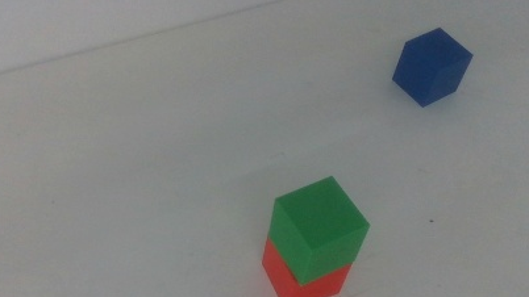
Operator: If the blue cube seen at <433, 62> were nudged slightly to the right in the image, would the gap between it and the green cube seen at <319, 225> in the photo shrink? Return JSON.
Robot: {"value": "no"}
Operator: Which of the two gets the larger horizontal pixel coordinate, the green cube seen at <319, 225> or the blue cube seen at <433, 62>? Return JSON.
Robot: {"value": "the blue cube"}
